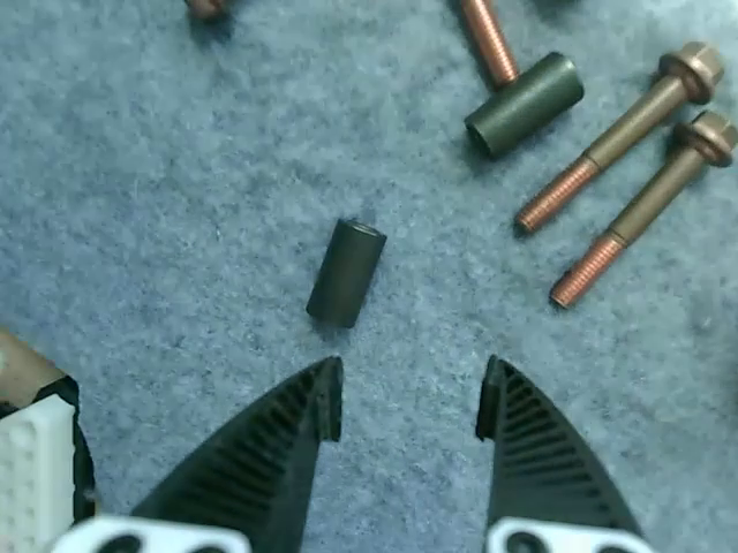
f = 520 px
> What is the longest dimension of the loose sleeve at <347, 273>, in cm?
3.6 centimeters or so.
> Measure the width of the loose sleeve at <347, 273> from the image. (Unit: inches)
Something like 0.7 inches.
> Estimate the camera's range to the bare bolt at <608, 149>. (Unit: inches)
6.5 inches from the camera.
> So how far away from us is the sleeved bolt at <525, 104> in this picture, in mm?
Maybe 160 millimeters.
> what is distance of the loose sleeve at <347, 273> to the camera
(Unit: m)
0.171 meters.
